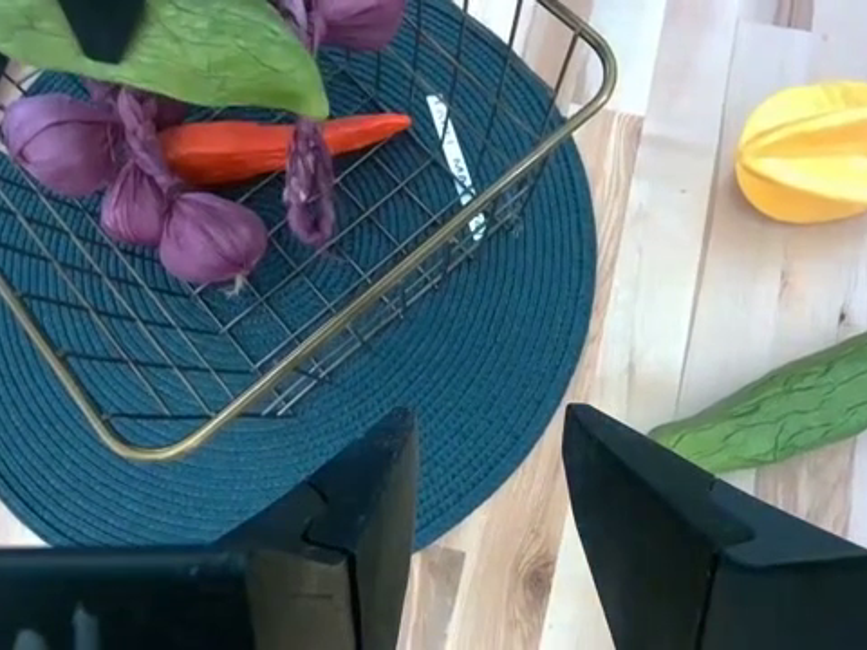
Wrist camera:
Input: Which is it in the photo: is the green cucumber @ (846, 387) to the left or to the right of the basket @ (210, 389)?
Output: right
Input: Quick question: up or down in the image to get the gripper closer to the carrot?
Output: up
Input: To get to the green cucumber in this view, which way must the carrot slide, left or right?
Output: right
